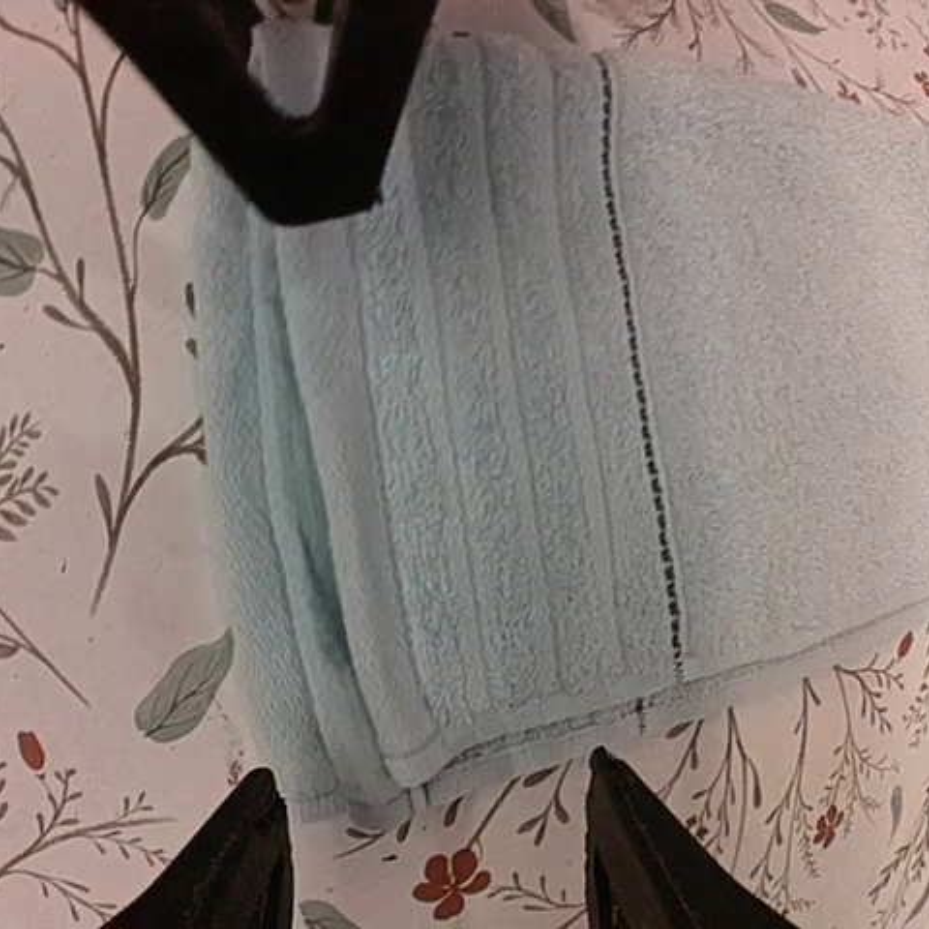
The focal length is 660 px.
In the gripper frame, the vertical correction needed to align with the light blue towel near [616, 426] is 3.5 centimetres up.
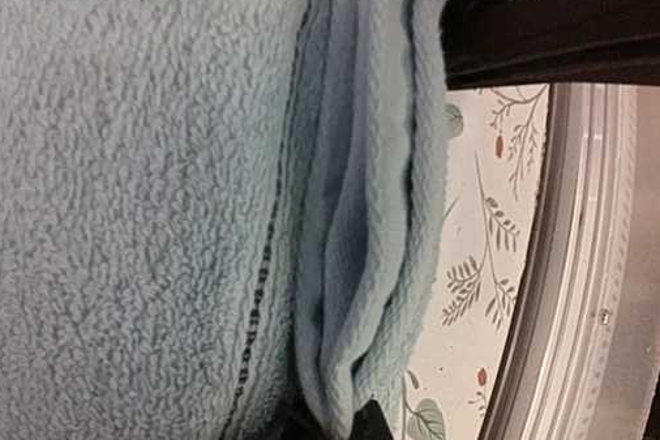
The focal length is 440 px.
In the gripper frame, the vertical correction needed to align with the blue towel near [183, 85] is 7.3 centimetres up.
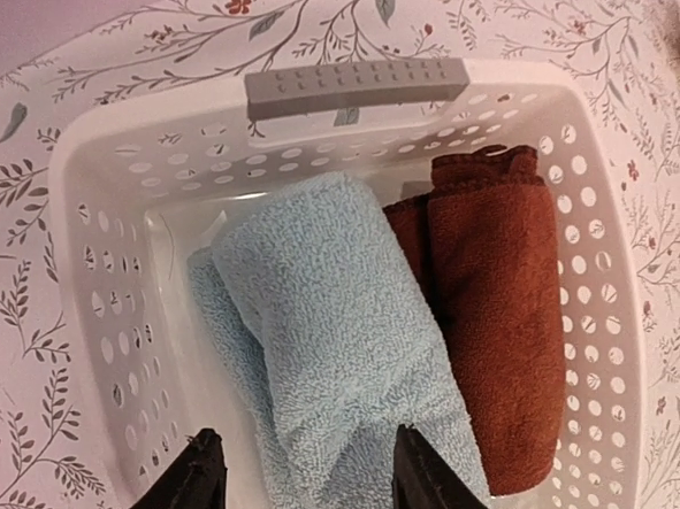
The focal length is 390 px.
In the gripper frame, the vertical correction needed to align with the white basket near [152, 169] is 5.5 centimetres up.
